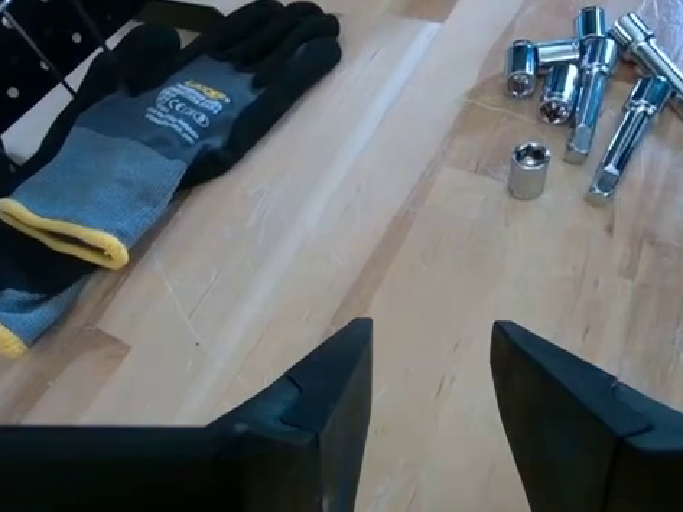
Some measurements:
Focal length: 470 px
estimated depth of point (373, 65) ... 27.9 centimetres
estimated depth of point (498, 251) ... 19.6 centimetres
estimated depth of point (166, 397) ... 19.4 centimetres
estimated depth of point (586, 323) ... 17.1 centimetres
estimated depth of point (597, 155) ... 21.0 centimetres
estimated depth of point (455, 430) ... 16.3 centimetres
